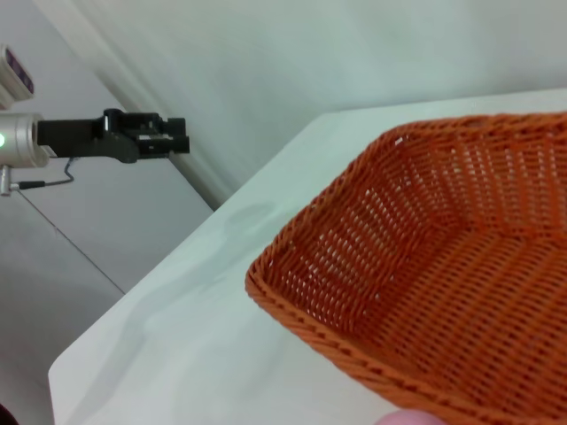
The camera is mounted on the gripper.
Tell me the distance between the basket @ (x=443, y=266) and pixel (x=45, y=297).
1.49 m
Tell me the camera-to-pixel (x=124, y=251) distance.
1.69 m
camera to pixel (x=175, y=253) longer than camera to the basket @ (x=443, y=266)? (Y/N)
Y
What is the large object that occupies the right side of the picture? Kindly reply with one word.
Basket
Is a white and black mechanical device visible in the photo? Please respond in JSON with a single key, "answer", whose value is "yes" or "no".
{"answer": "yes"}
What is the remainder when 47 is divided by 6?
The remainder is 5.
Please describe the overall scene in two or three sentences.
An orange-red woven basket rests on a white table, and its interior appears empty as far as can be seen. Part of a white and black mechanical device, resembling a robotic arm with a gripper, extends from the left edge. A small portion of a pink, rounded object is visible at the bottom edge.
